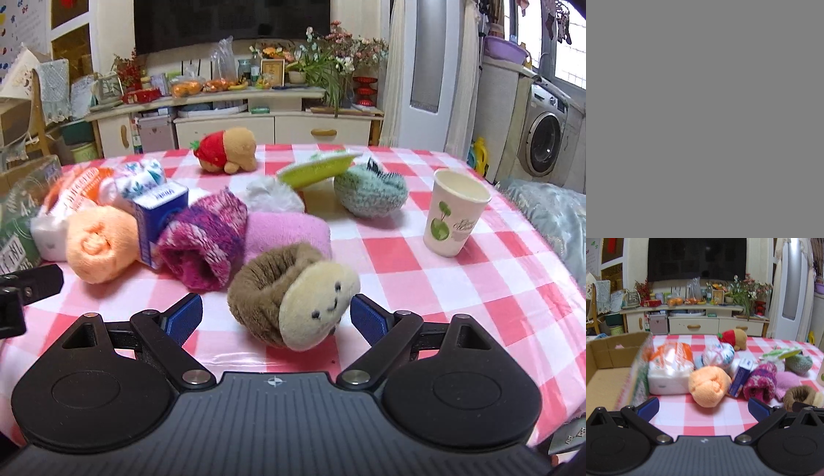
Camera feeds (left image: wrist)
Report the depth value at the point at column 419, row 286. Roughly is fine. Approximately 22 centimetres.
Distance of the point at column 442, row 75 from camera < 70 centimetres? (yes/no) No.
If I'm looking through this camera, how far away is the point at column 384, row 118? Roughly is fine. Approximately 126 centimetres.
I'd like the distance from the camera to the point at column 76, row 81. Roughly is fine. Approximately 121 centimetres.
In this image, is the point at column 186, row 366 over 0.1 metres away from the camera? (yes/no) No.
